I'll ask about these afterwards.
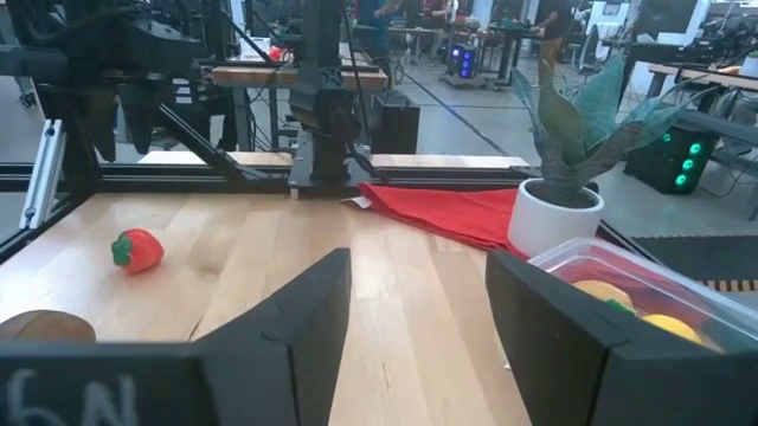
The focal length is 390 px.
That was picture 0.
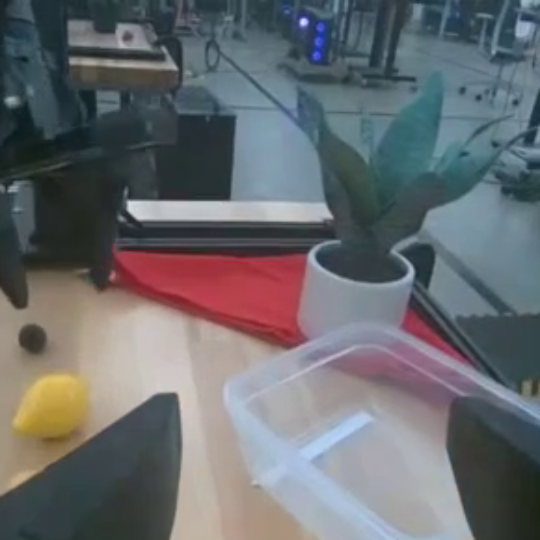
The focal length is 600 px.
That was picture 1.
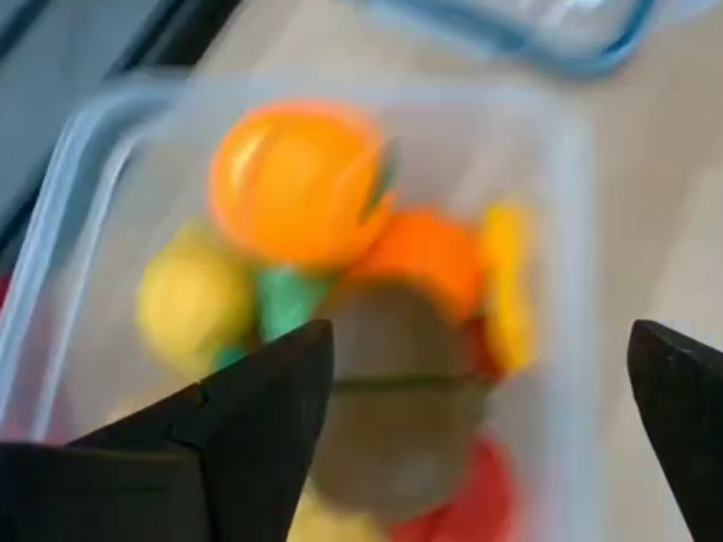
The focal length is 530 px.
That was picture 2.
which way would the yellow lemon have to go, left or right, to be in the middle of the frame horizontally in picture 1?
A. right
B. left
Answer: A.
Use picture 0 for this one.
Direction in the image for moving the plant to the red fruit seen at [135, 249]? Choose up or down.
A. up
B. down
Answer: B.
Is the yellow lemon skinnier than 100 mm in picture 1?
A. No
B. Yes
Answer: B.
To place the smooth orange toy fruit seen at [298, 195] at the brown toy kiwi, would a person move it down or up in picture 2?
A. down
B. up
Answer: A.
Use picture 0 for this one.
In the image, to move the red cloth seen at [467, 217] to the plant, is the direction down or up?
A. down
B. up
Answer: B.
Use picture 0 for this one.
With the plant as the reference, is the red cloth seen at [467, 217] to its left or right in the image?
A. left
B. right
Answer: A.
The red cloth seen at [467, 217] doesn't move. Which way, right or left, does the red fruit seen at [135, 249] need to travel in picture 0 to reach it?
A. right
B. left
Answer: A.
